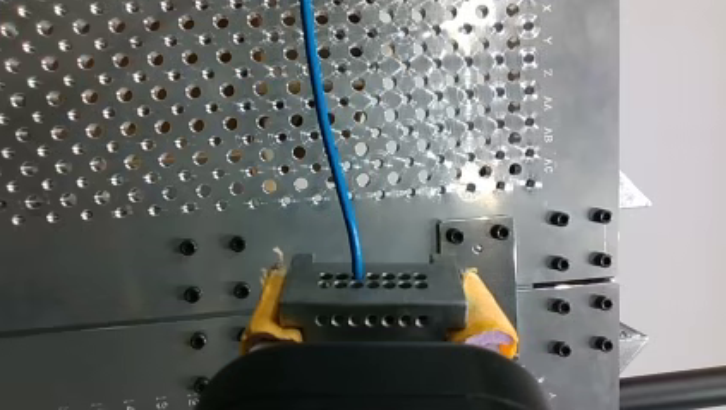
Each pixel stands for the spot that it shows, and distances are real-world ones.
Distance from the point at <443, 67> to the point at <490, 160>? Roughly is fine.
~7 cm

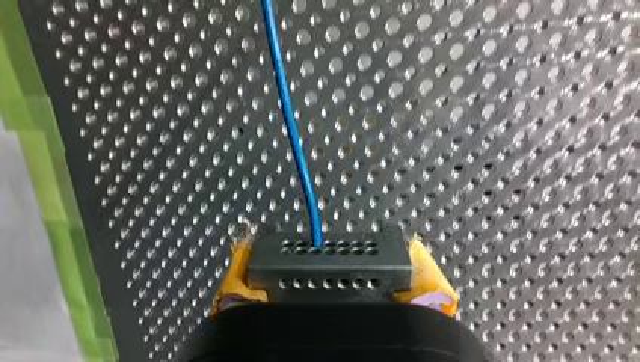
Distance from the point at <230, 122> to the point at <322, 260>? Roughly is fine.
~25 cm

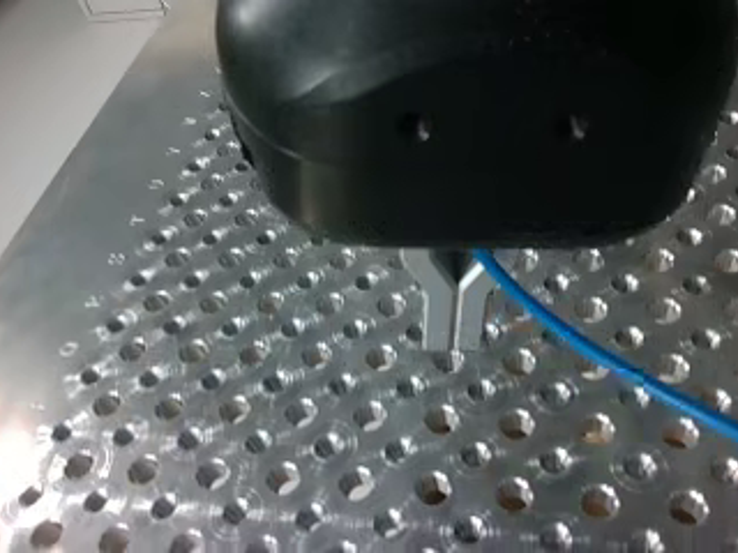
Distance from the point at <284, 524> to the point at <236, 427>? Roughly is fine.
~3 cm

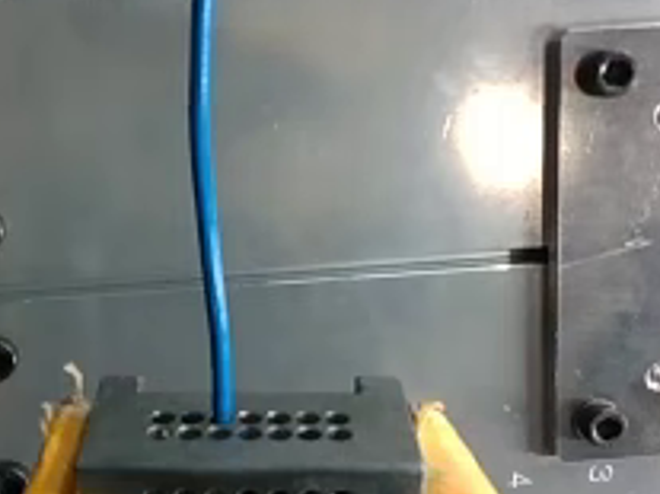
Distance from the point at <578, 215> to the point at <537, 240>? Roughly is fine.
~1 cm

